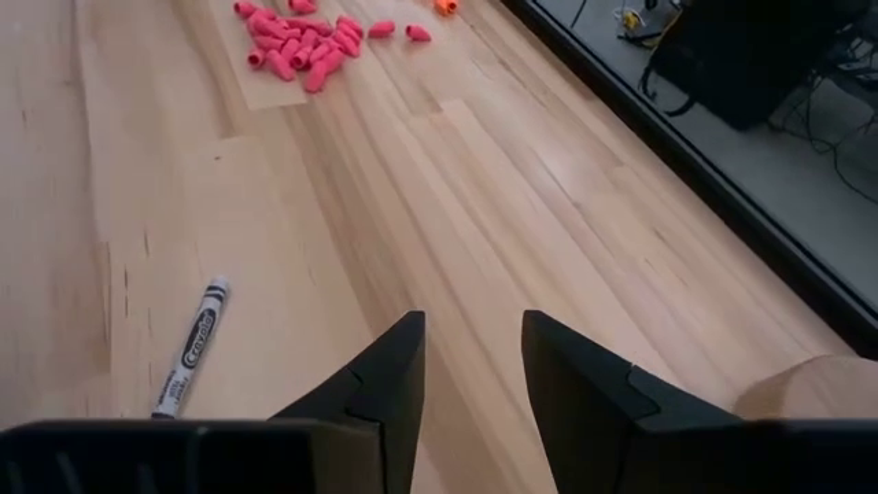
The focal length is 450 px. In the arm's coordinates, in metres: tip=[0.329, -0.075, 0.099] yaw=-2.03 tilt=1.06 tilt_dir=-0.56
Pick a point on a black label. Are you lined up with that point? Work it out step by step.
Black label: at (202, 328)
Where the gripper would land, going straight down: (418, 451)
Offset right in the picture ≈ -0.102 m
Offset up in the picture ≈ 0.046 m
Picture right, in the arm's axes = (cos(yaw), sin(yaw)) = (cos(-2.03), sin(-2.03)) = (-0.443, -0.896)
Picture up, in the arm's axes = (-sin(yaw), cos(yaw)) = (0.896, -0.443)
Move = offset right · picture right + offset up · picture up = -0.102 · (-0.443, -0.896) + 0.046 · (0.896, -0.443) = (0.086, 0.071) m
New position = tip + move = (0.329, -0.075) + (0.086, 0.071) = (0.415, -0.004) m
Length of the move = √(0.086² + 0.071²) = 0.112 m
Lined up (within 0.02 m)? 0.112 ≥ 0.02, so no
